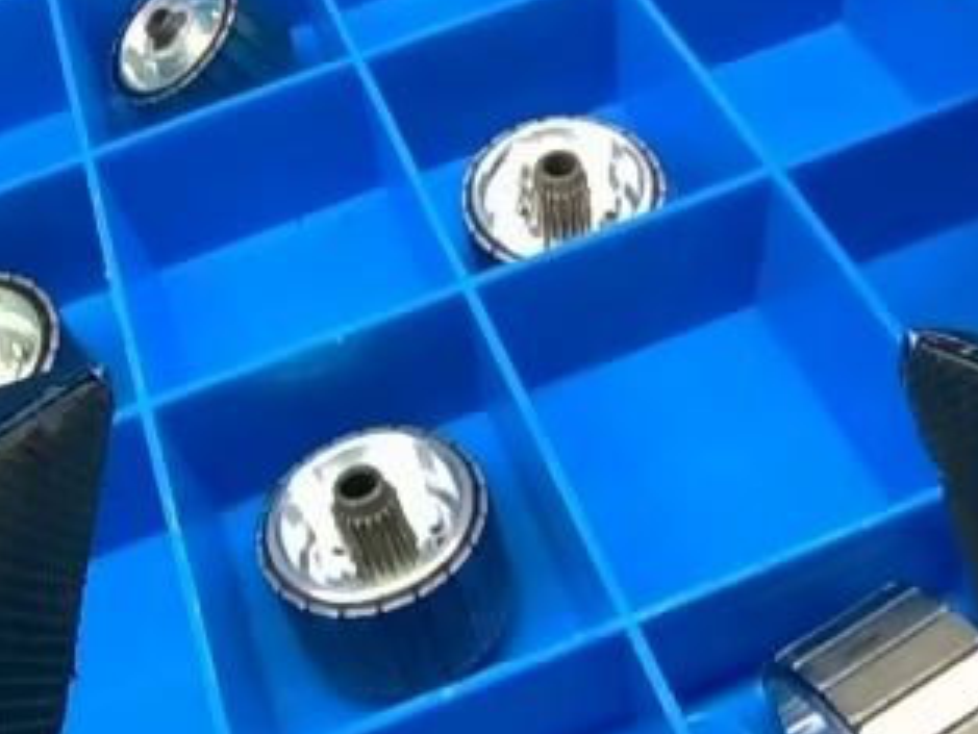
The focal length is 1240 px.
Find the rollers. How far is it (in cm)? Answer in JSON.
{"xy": [379, 535], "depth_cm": 17.2}
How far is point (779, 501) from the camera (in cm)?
19.1
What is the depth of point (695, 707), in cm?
17.3
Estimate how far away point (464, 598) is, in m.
0.171
